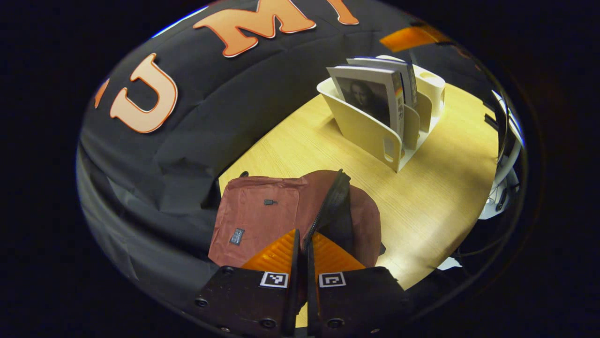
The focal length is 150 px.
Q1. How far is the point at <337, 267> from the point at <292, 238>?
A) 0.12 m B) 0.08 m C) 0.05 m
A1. C) 0.05 m

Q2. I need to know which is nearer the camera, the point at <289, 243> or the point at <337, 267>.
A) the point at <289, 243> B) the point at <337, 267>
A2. B) the point at <337, 267>

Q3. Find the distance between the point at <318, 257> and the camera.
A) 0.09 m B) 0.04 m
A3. A) 0.09 m

